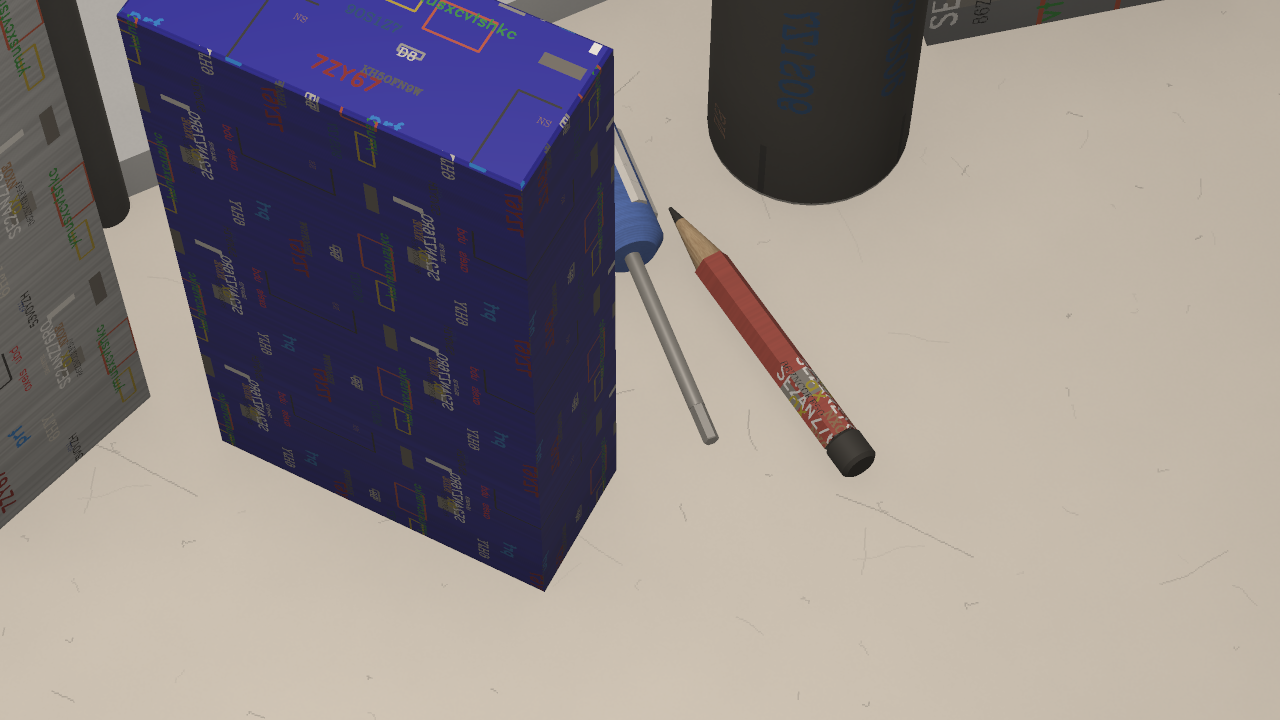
Operator: Estimate the camera's range to the spot at (749,66).
[a] 70.8 centimeters
[b] 147.3 centimeters
Robot: [a]
Operator: Any idea how far the spot at (749,66) is from the pencil @ (777,353)?
[a] 3.5 centimeters
[b] 7.2 centimeters
Robot: [b]
Operator: which one closer to camera, the pencil @ (777,353) or the box @ (398,252)?
[a] the pencil
[b] the box
Robot: [b]
Operator: How far off is the spot at (300,281) from the box @ (398,252)?
[a] 4.1 centimeters
[b] 10.3 centimeters
[c] 6.5 centimeters
Robot: [a]
Operator: Tell me how far it is between the spot at (558,719) and the spot at (74,298).
[a] 10.2 centimeters
[b] 14.9 centimeters
[c] 4.8 centimeters
[d] 7.0 centimeters
Robot: [b]
Operator: Estimate the distance between the camera and the spot at (558,719).
[a] 307.6 centimeters
[b] 144.7 centimeters
[c] 68.0 centimeters
Robot: [c]
Operator: Find the distance between the spot at (1085,271) and the camera.
[a] 207.8 centimeters
[b] 147.6 centimeters
[c] 74.4 centimeters
[d] 104.8 centimeters
Robot: [c]
